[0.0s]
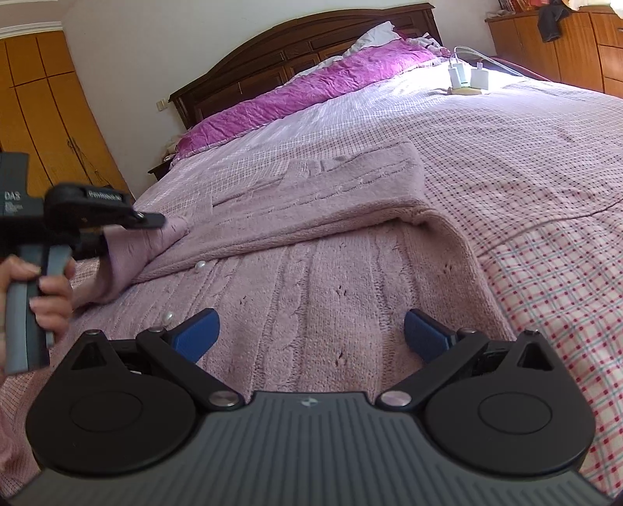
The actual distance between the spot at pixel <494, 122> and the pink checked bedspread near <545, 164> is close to 162 mm.
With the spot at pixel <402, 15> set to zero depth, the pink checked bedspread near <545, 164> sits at -1373 mm.
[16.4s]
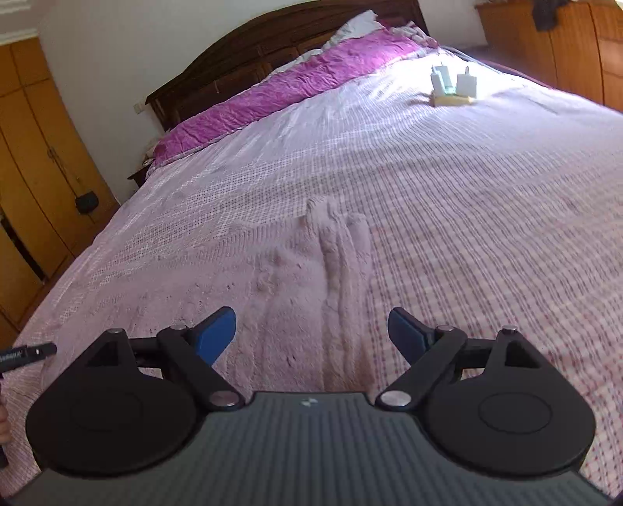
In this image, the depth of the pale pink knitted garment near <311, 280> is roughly 252 mm.
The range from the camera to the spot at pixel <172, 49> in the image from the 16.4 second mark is 1670 mm.
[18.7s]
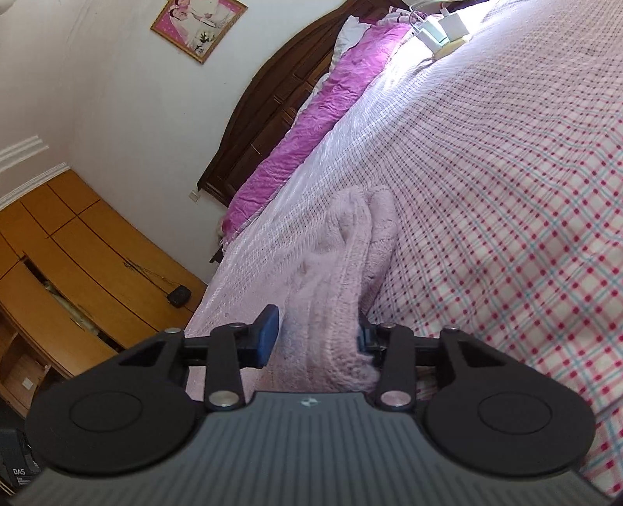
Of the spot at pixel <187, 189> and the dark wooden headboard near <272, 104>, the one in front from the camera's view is the dark wooden headboard near <272, 104>.
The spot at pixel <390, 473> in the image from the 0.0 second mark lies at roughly 39 mm from the camera.
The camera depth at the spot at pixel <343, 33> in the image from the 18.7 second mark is 1525 mm.
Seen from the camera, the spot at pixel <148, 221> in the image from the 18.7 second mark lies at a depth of 2616 mm.
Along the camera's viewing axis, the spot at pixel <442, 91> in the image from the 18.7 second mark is 264 mm out.
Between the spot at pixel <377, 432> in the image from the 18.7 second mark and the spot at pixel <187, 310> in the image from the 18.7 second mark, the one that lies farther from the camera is the spot at pixel <187, 310> in the image from the 18.7 second mark.
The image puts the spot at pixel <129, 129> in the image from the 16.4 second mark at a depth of 2032 mm.
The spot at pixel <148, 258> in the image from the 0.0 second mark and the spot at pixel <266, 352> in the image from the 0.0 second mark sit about 232 mm from each other.
